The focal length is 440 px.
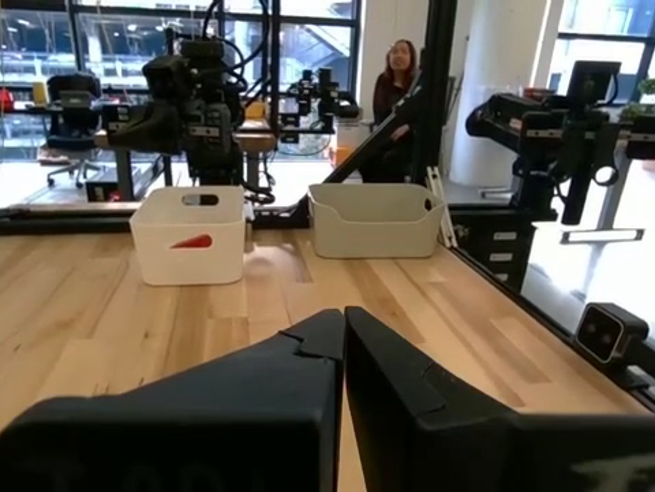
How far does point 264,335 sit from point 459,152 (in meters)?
3.995

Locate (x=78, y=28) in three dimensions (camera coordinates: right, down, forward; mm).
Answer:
(-2026, -1769, 3450)

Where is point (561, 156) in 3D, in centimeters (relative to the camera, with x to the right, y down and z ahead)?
(39.2, -15.1, 76.7)

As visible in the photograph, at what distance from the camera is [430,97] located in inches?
29.39

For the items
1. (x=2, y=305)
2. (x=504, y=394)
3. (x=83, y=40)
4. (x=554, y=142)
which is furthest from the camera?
(x=83, y=40)

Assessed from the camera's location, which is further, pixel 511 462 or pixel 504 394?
pixel 504 394

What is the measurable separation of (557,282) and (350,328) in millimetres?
3001

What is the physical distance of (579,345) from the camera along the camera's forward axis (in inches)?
17.68

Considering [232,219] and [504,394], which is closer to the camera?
[504,394]

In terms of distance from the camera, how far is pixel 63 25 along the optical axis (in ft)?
11.201

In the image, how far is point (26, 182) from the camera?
11.429 feet

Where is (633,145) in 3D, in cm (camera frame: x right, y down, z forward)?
(44.2, -14.5, 66.5)

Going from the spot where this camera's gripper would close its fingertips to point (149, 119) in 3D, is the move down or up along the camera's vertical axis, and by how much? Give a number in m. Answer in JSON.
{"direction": "up", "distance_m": 0.175}

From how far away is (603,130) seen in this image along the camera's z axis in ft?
2.241

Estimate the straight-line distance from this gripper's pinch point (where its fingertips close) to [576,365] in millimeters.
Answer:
412

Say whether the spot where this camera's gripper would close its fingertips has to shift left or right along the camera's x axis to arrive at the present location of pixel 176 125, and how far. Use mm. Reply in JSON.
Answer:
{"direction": "left", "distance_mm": 191}

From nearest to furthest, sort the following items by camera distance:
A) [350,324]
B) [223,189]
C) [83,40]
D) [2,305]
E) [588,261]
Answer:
[350,324] → [2,305] → [223,189] → [588,261] → [83,40]

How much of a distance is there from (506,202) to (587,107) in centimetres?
22.9

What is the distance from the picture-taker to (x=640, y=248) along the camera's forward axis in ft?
11.121

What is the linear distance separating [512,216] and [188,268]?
62.1 centimetres

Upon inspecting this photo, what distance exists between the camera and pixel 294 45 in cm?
378.3

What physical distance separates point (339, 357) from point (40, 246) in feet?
2.313

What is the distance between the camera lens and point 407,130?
803mm

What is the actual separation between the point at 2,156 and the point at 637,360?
4583mm

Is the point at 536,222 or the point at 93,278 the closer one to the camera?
the point at 93,278

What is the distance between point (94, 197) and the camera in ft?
8.262

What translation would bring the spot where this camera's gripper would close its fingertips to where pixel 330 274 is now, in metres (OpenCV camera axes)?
(0.000, 0.018, 0.498)
